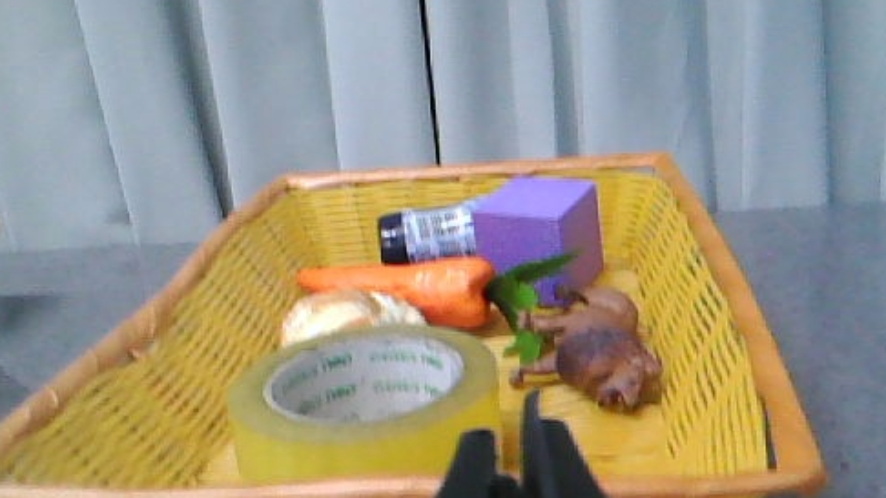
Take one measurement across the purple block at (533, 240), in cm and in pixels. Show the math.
Actual size ≈ 8.1 cm
Opposite edges: (476, 240), (600, 240)
Size in the image = 600 - 476 = 124 px
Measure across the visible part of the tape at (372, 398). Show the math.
Actual size ≈ 10.5 cm
Opposite edges: (228, 408), (496, 395)
Size in the image = sqrt((496 - 228)^2 + (408 - 395)^2) = 268 px
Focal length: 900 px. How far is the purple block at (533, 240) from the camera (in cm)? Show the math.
Distance from the camera = focal length * actual size / size in the image = 900 * 8.1 / 124 = 58.8 cm
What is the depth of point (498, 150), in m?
0.791
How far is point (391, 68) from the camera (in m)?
0.760
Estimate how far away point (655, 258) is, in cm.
55.7
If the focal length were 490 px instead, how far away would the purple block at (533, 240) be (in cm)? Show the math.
Distance from the camera = focal length * actual size / size in the image = 490 * 8.1 / 124 = 32.0 cm
